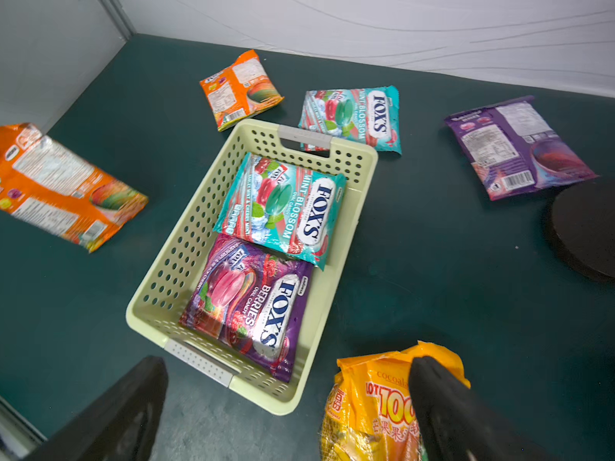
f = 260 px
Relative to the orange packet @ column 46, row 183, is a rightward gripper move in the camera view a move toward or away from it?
away from
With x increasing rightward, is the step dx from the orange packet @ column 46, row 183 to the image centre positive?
yes
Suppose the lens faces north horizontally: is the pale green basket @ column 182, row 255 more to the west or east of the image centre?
west
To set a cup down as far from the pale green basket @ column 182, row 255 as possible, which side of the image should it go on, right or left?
right
